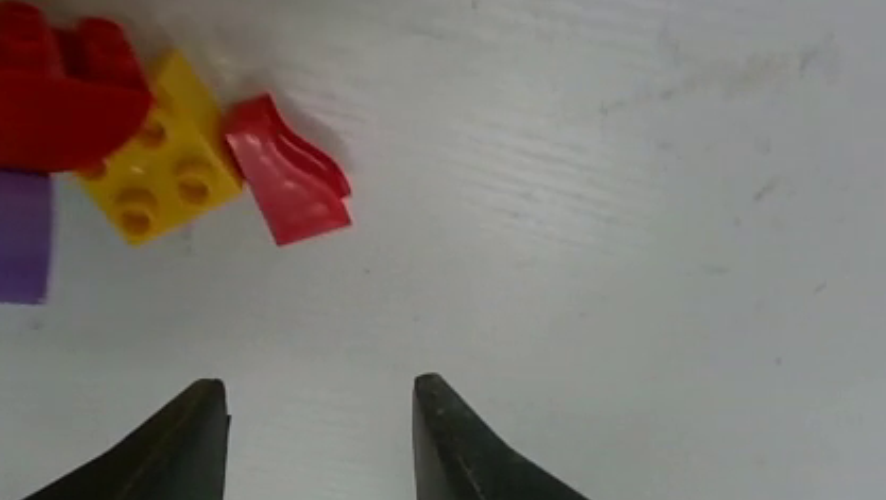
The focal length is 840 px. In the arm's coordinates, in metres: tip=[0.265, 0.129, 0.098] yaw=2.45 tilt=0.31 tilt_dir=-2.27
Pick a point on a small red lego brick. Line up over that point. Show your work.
Small red lego brick: pixel (298, 188)
Where the gripper would land: (325, 227)
Offset right in the picture ~ -0.005 m
Offset up in the picture ~ 0.010 m
Picture right, in the arm's axes = (cos(yaw), sin(yaw)) = (cos(2.45), sin(2.45)) = (-0.770, 0.638)
Picture up, in the arm's axes = (-sin(yaw), cos(yaw)) = (-0.638, -0.770)
Move = offset right * picture right + offset up * picture up = -0.005 * (-0.770, 0.638) + 0.010 * (-0.638, -0.770) = (-0.003, -0.011) m
Target = tip + move = (0.265, 0.129) + (-0.003, -0.011) = (0.262, 0.118) m
Length of the move = sqrt((-0.003)**2 + (-0.011)**2) = 0.011 m
Lined up already (within 0.02 m)? 0.011 < 0.02, so yes
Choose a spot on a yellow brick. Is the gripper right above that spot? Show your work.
Yellow brick: pixel (171, 173)
Where the gripper would land: (325, 227)
Offset right in the picture ~ -0.033 m
Offset up in the picture ~ 0.018 m
Picture right, in the arm's axes = (cos(yaw), sin(yaw)) = (cos(2.45), sin(2.45)) = (-0.770, 0.638)
Picture up, in the arm's axes = (-sin(yaw), cos(yaw)) = (-0.638, -0.770)
Move = offset right * picture right + offset up * picture up = -0.033 * (-0.770, 0.638) + 0.018 * (-0.638, -0.770) = (0.014, -0.035) m
Target = tip + move = (0.265, 0.129) + (0.014, -0.035) = (0.279, 0.094) m
Length of the move = sqrt(0.014**2 + (-0.035)**2) = 0.038 m
Lined up (within 0.02 m)? 0.038 >= 0.02, so no
